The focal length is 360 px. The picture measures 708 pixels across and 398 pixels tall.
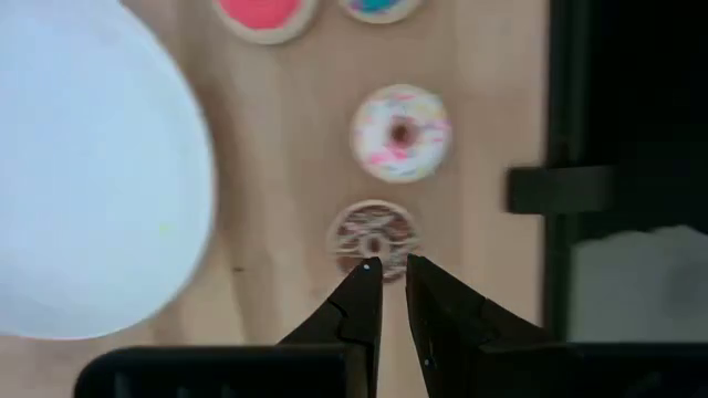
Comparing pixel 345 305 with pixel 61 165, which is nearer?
pixel 345 305

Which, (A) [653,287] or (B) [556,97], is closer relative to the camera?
(B) [556,97]

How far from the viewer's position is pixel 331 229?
207 millimetres

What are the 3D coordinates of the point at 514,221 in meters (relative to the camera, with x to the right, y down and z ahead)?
(0.090, 0.011, 0.204)

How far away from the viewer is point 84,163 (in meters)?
0.189

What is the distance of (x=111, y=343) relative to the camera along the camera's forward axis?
23.1cm

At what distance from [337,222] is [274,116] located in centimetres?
6.8

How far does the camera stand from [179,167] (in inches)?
7.14

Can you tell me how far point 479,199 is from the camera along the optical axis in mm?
201

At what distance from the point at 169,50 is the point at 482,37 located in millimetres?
158

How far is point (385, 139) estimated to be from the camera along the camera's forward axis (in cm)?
19.0

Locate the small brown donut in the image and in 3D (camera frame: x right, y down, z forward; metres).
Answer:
(374, 231), at (0.010, 0.017, 0.207)

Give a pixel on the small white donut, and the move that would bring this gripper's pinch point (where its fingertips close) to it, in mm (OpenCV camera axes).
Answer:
(401, 132), offset (13, -56, 79)

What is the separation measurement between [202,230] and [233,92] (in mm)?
74

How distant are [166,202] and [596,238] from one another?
0.241 metres

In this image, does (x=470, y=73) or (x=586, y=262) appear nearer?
(x=470, y=73)

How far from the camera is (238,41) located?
180 millimetres

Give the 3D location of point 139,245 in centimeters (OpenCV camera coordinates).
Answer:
(-11.7, 2.3, 19.1)

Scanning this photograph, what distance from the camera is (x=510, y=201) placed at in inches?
7.84

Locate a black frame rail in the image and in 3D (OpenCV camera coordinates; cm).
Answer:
(570, 166), at (11.6, -2.0, 19.4)
